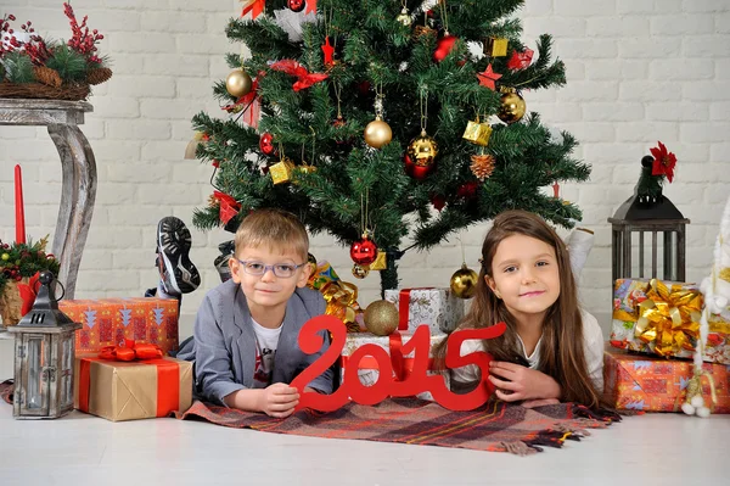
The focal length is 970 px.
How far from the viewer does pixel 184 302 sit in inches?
161

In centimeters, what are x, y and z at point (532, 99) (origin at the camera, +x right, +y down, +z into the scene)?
(69, -60, 403)

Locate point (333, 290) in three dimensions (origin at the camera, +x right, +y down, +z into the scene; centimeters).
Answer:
(-8, 12, 250)

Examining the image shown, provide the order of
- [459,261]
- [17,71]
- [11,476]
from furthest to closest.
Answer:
1. [459,261]
2. [17,71]
3. [11,476]

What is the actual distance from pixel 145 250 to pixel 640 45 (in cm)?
222

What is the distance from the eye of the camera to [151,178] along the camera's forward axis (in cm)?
397

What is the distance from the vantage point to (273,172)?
7.79 ft

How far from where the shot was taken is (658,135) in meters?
4.04

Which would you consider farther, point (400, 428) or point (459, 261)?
point (459, 261)

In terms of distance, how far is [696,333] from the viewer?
2.21 m

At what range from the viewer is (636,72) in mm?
4055

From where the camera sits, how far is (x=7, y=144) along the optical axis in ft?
12.8

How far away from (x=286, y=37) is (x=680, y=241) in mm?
1672

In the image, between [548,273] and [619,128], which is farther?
[619,128]

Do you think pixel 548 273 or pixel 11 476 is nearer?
pixel 11 476

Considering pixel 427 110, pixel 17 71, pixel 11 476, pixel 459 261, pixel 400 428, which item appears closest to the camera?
pixel 11 476

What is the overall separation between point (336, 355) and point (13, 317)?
1.46 meters

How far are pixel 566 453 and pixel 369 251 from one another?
733 millimetres

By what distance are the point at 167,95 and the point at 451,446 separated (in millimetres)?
2515

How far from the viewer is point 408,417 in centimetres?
210

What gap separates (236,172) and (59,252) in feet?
3.66

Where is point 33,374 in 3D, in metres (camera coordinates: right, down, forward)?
(-0.71, 0.28, 2.07)

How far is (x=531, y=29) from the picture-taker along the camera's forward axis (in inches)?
160
